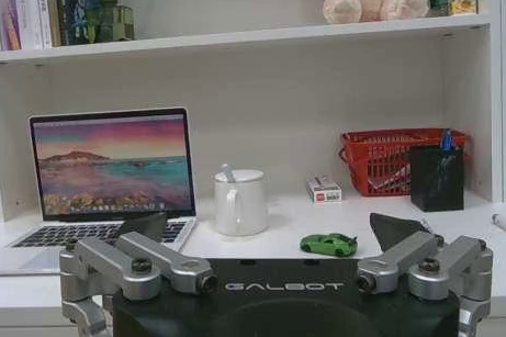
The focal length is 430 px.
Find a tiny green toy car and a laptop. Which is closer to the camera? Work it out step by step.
Tiny green toy car: pixel (337, 245), depth ≈ 59.8 cm
Laptop: pixel (111, 168), depth ≈ 79.5 cm
Depths: 59.8 < 79.5
Answer: tiny green toy car
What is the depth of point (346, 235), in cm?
68.6
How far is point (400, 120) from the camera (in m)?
1.024
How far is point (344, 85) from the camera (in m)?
1.028
